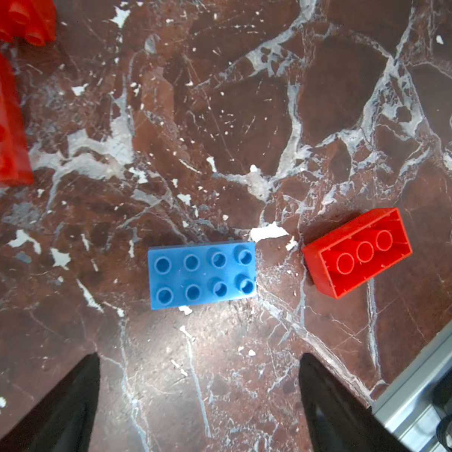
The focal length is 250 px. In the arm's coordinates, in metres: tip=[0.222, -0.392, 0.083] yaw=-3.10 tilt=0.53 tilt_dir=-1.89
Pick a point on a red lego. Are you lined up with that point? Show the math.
Red lego: at (367, 245)
Spot straight below the gripper: (176, 309)
Offset right in the image ≈ 0.123 m
Offset up in the image ≈ 0.039 m
Image right, in the arm's axes = (cos(yaw), sin(yaw)) = (cos(-3.10), sin(-3.10)) = (-0.999, -0.042)
Image up, in the arm's axes = (-sin(yaw), cos(yaw)) = (0.042, -0.999)
Move = offset right × image right + offset up × image up = 0.123 × (-0.999, -0.042) + 0.039 × (0.042, -0.999) = (-0.121, -0.044) m
New position = tip + move = (0.222, -0.392) + (-0.121, -0.044) = (0.101, -0.436) m
Length of the move = √((-0.121)² + (-0.044)²) = 0.129 m
Lined up (within 0.02 m)? 0.129 ≥ 0.02, so no
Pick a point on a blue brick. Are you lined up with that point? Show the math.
Blue brick: at (196, 274)
Spot straight below the gripper: (176, 309)
Offset right in the image ≈ 0.009 m
Offset up in the image ≈ 0.025 m
Image right, in the arm's axes = (cos(yaw), sin(yaw)) = (cos(-3.10), sin(-3.10)) = (-0.999, -0.042)
Image up, in the arm's axes = (-sin(yaw), cos(yaw)) = (0.042, -0.999)
Move = offset right × image right + offset up × image up = 0.009 × (-0.999, -0.042) + 0.025 × (0.042, -0.999) = (-0.008, -0.025) m
New position = tip + move = (0.222, -0.392) + (-0.008, -0.025) = (0.214, -0.417) m
Length of the move = √((-0.008)² + (-0.025)²) = 0.026 m
Lined up (within 0.02 m)? 0.026 ≥ 0.02, so no
